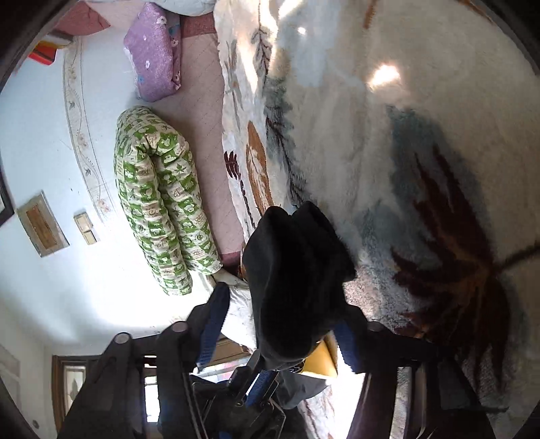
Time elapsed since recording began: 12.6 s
Question: Along the viewing direction, how far away is the spot near (x=297, y=277), in inches?
Answer: 4.4

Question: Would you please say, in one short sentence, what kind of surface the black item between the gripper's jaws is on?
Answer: It is on a large spread of fabric that looks like bedding.

Question: Can you estimate how far the spot near (x=297, y=277) is from the spot at (x=173, y=135), in inches?
Answer: 15.1

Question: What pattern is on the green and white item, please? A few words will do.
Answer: Green leaf-like print on white

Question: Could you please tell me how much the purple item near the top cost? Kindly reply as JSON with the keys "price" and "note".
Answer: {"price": null, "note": "The price can't be told from the photo."}

Question: Estimate how far from the lens the spot at (x=319, y=213) is. Use inches.
Answer: 5.7

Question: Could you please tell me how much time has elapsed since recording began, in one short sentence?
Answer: The elapsed time since recording began is 12.6 s.

